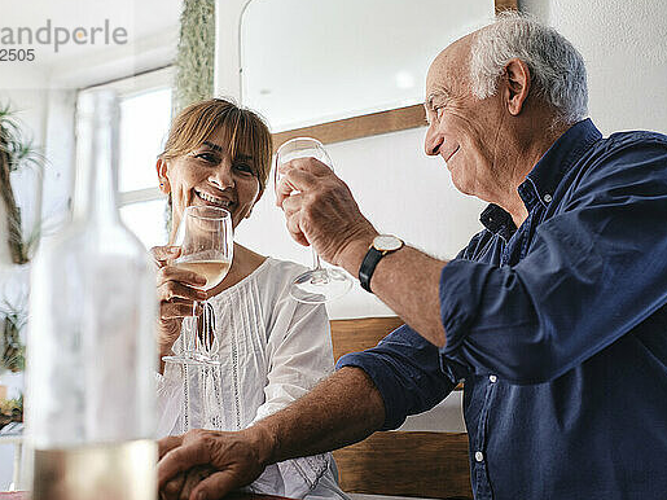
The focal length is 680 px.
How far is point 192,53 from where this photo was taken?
246cm

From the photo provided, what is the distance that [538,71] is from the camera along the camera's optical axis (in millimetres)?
1277

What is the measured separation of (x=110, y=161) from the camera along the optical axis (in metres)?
0.39

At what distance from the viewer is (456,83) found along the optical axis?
1.35 m

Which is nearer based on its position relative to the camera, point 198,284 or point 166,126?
point 198,284

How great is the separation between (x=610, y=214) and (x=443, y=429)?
932 millimetres

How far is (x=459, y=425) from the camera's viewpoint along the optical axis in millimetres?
1676

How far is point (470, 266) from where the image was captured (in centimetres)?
88

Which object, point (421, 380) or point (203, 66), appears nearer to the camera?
point (421, 380)

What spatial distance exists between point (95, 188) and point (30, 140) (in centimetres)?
387

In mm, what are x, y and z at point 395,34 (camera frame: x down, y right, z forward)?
(-616, 178, 1952)

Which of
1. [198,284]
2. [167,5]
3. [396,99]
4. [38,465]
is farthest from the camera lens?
[167,5]

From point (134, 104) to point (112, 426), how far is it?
357cm

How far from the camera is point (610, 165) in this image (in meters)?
1.06

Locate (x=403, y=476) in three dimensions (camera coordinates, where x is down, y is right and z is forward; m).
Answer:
(0.56, 0.17, 1.67)

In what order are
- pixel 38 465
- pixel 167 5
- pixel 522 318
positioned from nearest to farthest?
1. pixel 38 465
2. pixel 522 318
3. pixel 167 5

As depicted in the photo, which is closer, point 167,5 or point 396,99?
point 396,99

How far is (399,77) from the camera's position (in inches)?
75.8

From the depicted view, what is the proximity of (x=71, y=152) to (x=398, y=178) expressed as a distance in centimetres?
280

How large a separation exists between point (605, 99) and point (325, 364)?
93 cm

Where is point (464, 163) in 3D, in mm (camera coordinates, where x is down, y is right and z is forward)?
(-171, 259, 1353)

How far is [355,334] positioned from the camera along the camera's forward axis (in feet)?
5.92

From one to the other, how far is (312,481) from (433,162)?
95 centimetres
